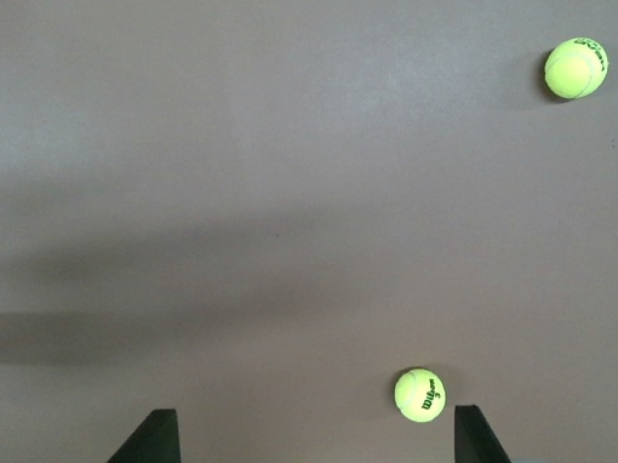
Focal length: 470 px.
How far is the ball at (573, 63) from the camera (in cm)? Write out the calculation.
True span ≈ 6.5 cm
Edge pixels: (563, 42), (588, 93)
Apparent span = √((588 − 563)² + (93 − 42)²) = 57 px
Depth = focal length × true span ÷ apparent span = 470 × 6.5 ÷ 57 = 53.6 cm
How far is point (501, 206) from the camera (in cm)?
61.4
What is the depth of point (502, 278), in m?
0.64
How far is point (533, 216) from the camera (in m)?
0.62
